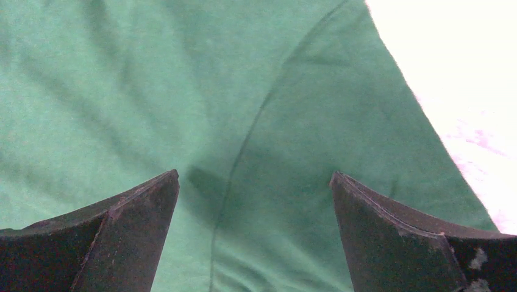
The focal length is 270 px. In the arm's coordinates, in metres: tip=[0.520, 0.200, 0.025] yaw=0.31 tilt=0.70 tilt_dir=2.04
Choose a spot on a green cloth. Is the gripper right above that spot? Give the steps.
Green cloth: pixel (242, 92)
Spot straight below the gripper: (255, 173)
Gap right in the picture: about -0.007 m
Gap up in the picture: about 0.048 m
Picture right, in the arm's axes = (cos(yaw), sin(yaw)) = (cos(0.31), sin(0.31)) = (0.952, 0.305)
Picture up, in the arm's axes = (-sin(yaw), cos(yaw)) = (-0.305, 0.952)
Move = gap right * picture right + gap up * picture up = -0.007 * (0.952, 0.305) + 0.048 * (-0.305, 0.952) = (-0.021, 0.044) m
Goal = tip + move = (0.520, 0.200) + (-0.021, 0.044) = (0.499, 0.244) m
Length of the move = sqrt((-0.021)^2 + 0.044^2) = 0.049 m
Lined up (within 0.02 m)? 0.049 >= 0.02, so no
